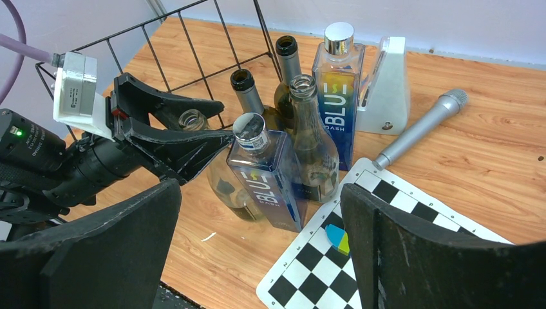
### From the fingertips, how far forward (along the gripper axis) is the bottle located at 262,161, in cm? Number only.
10.0

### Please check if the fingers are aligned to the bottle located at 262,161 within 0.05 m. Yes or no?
no

